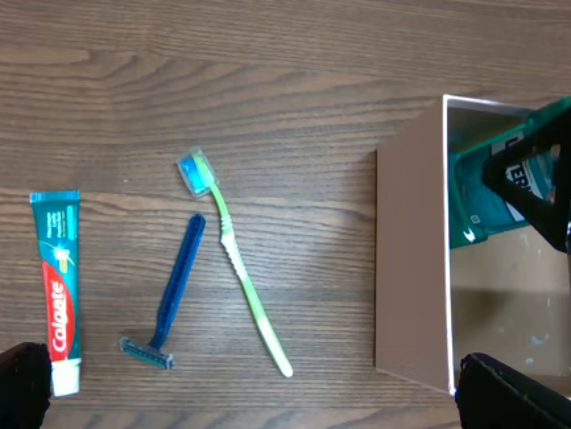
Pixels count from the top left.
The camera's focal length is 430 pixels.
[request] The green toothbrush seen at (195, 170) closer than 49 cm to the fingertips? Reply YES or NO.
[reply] YES
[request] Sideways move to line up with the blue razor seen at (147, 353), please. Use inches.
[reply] Something like 3.0 in left.
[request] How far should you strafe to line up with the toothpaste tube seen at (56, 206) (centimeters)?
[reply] 14.6 cm left to line up with the toothpaste tube seen at (56, 206).
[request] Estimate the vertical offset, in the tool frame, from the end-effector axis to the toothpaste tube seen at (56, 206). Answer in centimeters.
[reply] In the end effector's frame, the vertical correction needed to align with the toothpaste tube seen at (56, 206) is 6.1 cm down.
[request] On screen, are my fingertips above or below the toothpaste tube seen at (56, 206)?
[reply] The fingertips appear below the toothpaste tube seen at (56, 206) in the image.
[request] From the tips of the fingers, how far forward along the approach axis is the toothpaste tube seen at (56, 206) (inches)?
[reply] 8.6 in in the pointing direction.
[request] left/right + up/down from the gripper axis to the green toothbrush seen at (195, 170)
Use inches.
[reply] To center the green toothbrush seen at (195, 170) on the tool axis, the gripper moves 1.7 in left and 1.7 in down.
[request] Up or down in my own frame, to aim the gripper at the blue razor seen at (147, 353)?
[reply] For pointing at the blue razor seen at (147, 353), the required vertical shift in the gripper's frame is down.
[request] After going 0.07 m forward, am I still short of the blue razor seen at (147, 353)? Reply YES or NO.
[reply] YES
